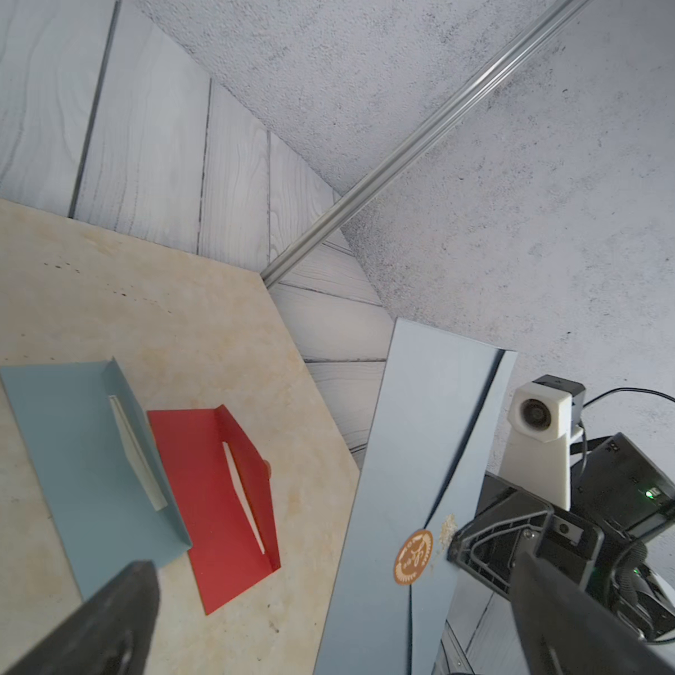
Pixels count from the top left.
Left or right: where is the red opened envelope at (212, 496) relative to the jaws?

left

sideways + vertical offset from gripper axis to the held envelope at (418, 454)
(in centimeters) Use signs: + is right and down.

(4.3, 3.0)

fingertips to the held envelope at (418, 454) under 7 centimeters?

no

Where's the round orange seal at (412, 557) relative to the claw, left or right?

right

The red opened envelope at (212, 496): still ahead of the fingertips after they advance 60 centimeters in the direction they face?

no

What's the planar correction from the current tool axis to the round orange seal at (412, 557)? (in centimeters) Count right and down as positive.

(4.4, 8.4)

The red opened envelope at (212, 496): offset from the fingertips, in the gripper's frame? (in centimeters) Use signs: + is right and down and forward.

(-14.0, 26.3, 27.8)

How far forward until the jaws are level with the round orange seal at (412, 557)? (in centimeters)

6.7

